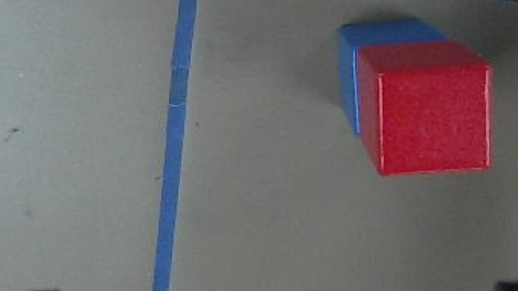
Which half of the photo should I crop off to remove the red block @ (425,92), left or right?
right
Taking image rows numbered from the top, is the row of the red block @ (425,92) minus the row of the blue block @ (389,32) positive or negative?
positive
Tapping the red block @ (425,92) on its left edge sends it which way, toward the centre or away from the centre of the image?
away from the centre
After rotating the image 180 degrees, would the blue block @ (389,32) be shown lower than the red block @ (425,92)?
yes
